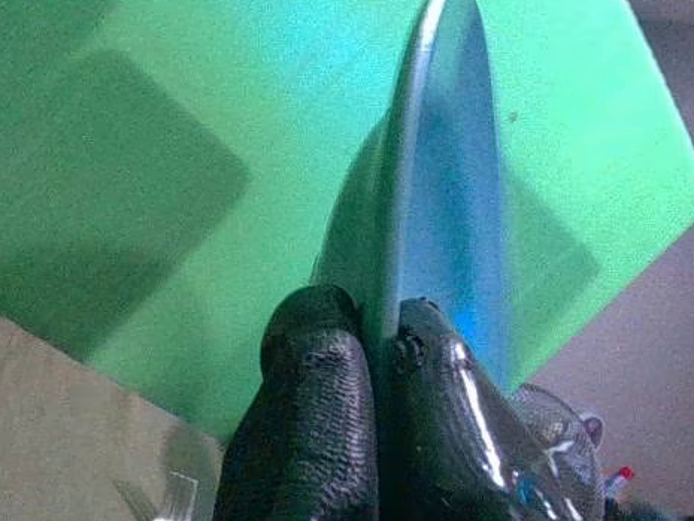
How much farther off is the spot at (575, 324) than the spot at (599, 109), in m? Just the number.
0.132

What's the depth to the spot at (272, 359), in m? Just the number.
0.076

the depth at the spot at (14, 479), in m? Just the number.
0.304

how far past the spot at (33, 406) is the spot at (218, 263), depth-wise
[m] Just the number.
0.078

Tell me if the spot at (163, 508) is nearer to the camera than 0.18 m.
no

